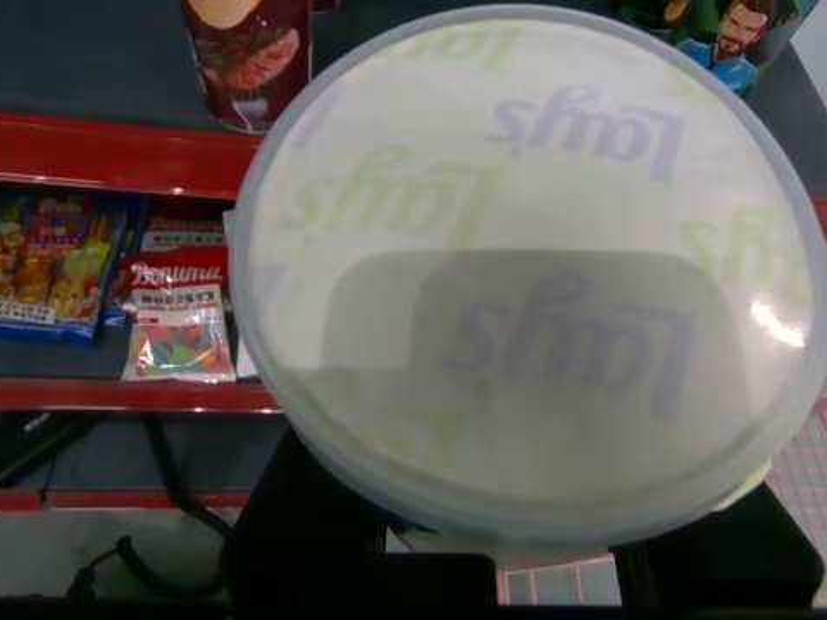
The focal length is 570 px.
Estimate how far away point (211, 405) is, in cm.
70.1
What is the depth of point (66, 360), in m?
0.67
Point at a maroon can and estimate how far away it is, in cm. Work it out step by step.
Location: (248, 33)
Edges: (197, 67), (309, 67)
Apparent size = 309 − 197 = 112 px
Real size ≈ 5.8 cm
Distance = focal length × real size / apparent size = 570 × 5.8 / 112 = 29.5 cm
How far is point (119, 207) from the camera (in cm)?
74.1
